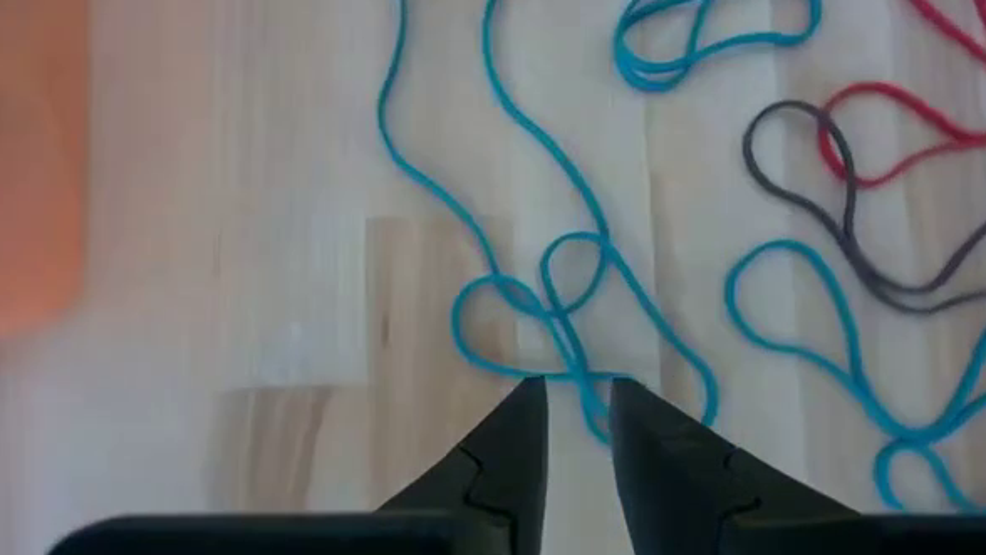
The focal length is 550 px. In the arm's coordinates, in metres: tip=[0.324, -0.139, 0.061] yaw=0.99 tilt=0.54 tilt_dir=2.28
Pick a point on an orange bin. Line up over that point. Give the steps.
Orange bin: pixel (41, 51)
Spot straight below the gripper: (537, 399)
Gap right in the picture ≈ -0.134 m
Gap up in the picture ≈ 0.091 m
Picture right, in the arm's axes = (cos(yaw), sin(yaw)) = (cos(0.99), sin(0.99)) = (0.549, 0.836)
Picture up, in the arm's axes = (-sin(yaw), cos(yaw)) = (-0.836, 0.549)
Move = gap right × picture right + gap up × picture up = -0.134 × (0.549, 0.836) + 0.091 × (-0.836, 0.549) = (-0.150, -0.062) m
New position = tip + move = (0.324, -0.139) + (-0.150, -0.062) = (0.174, -0.201) m
Length of the move = √((-0.150)² + (-0.062)²) = 0.162 m
Lined up already (within 0.02 m)? 0.162 ≥ 0.02, so no
